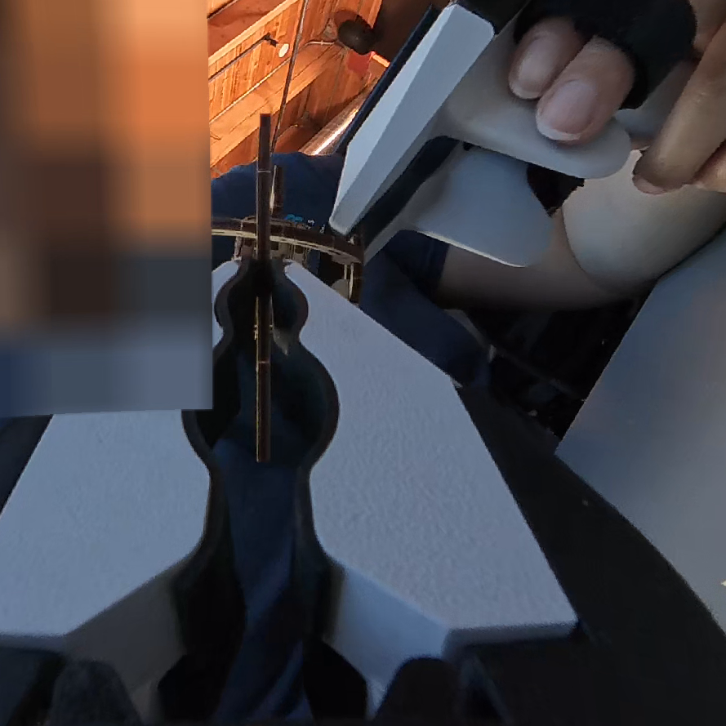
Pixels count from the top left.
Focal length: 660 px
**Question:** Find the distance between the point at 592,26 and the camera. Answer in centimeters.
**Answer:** 17.0 centimeters

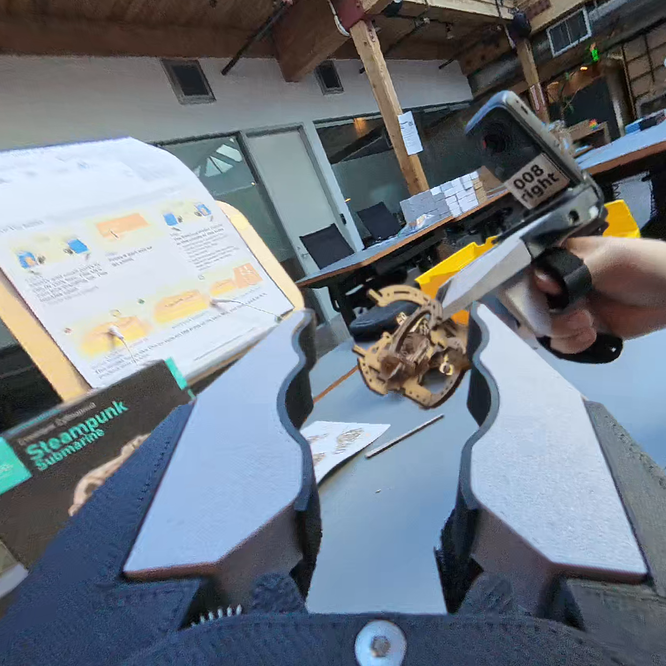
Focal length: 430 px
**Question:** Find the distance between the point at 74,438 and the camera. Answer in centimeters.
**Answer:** 44.8 centimeters

